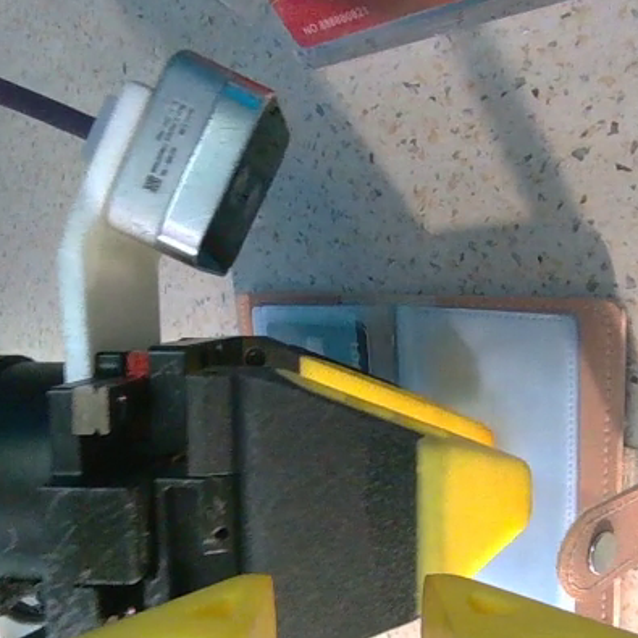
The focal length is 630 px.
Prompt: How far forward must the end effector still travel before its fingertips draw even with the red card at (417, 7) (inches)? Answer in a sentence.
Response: The along-axis distance from the fingertips to the red card at (417, 7) works out to 5.5 inches.

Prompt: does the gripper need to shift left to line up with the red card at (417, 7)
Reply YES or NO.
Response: NO.

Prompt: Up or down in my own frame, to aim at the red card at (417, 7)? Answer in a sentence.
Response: For the jaws to point directly at the red card at (417, 7), the camera frame direction is up.

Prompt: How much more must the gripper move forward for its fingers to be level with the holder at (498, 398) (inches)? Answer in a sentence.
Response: Only counting the approach direction, the holder at (498, 398) is forward of the fingertip plane by 3.8 inches.

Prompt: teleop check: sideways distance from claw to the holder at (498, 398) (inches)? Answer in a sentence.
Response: Compared with the fingertips, the holder at (498, 398) sits off to the side by 1.8 inches right.

